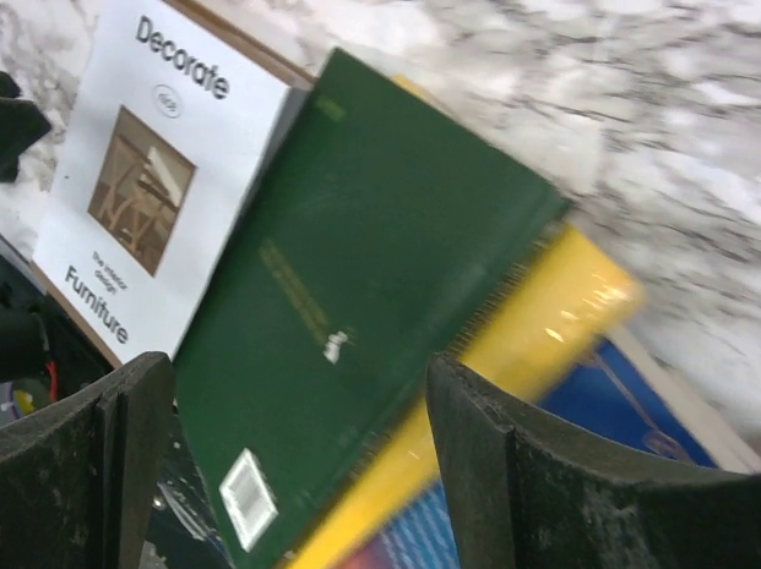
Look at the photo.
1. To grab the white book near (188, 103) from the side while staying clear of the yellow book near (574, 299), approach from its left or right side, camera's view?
Left
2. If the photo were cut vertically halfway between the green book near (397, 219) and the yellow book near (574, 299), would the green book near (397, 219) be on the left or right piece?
Left
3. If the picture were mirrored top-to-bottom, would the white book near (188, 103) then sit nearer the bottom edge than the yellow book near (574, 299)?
Yes
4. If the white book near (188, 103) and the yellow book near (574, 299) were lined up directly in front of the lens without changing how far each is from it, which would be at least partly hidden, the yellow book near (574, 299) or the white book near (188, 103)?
The white book
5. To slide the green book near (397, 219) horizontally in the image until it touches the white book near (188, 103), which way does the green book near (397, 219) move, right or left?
Left
